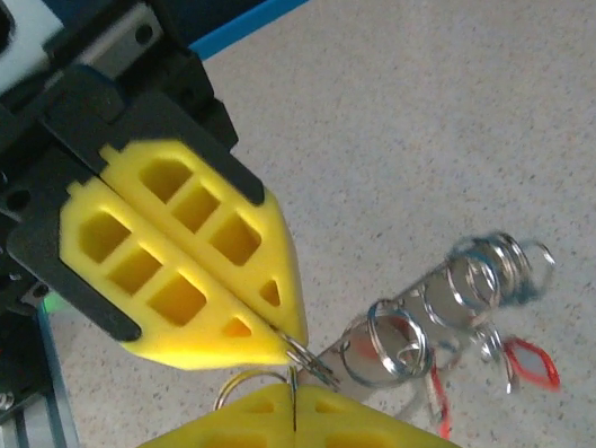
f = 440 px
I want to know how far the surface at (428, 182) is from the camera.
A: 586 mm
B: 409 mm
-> B: 409 mm
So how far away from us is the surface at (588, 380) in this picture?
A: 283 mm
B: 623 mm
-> A: 283 mm
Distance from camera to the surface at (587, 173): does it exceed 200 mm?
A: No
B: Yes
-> B: Yes
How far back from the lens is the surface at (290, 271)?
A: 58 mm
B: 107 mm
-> B: 107 mm
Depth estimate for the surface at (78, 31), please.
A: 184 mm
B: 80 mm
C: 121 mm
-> C: 121 mm
